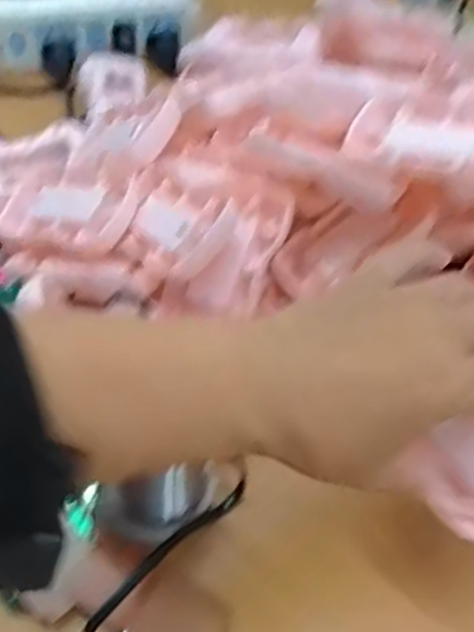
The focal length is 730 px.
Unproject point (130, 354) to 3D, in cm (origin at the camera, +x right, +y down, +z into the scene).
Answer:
(-3.2, 1.2, 21.9)

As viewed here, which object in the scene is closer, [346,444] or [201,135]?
[346,444]

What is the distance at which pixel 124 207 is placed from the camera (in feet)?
1.362

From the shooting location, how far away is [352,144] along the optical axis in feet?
1.337

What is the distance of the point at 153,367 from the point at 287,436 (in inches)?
2.03

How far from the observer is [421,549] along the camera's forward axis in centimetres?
34.6

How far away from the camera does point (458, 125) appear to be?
1.321 feet

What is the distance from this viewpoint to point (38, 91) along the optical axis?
0.622m

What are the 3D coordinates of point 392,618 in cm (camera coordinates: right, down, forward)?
(7.2, 14.1, 32.8)

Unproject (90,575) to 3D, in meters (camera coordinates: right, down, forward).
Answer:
(-0.065, 0.115, 0.309)

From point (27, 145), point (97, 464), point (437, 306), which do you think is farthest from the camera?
point (27, 145)

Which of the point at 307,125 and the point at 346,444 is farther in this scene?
the point at 307,125

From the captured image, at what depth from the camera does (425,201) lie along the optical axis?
1.388ft

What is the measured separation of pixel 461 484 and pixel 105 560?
0.159m

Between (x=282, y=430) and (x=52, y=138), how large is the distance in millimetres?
353

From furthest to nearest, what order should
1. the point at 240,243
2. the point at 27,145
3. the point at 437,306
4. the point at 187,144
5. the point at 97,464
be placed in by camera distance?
1. the point at 27,145
2. the point at 187,144
3. the point at 240,243
4. the point at 437,306
5. the point at 97,464

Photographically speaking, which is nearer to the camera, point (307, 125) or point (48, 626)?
point (48, 626)

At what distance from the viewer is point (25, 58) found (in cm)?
63.6

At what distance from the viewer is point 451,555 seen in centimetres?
34.3

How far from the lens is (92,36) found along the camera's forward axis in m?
0.638

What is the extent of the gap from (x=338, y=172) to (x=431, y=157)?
51mm

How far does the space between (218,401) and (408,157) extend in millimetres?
215

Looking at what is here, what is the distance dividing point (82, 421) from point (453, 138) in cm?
27.1
